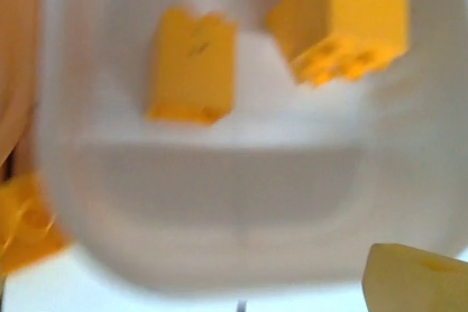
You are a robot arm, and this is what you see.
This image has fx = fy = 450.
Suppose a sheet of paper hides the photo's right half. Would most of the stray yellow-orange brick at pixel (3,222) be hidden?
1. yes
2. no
2
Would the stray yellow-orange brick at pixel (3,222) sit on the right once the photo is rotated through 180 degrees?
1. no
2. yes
2
